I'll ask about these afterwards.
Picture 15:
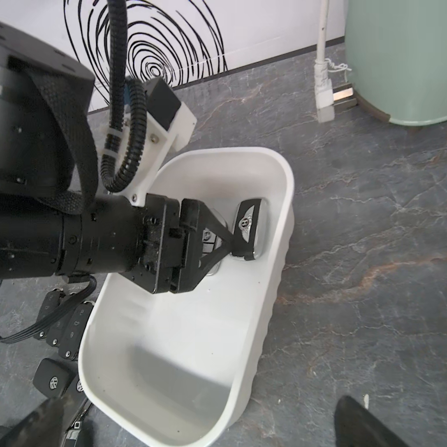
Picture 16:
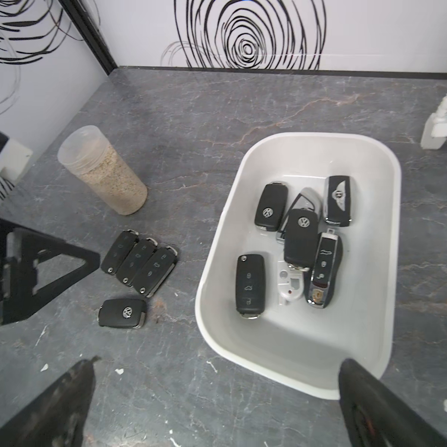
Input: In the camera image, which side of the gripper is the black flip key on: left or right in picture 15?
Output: Left.
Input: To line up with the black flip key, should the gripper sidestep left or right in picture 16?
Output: Left.
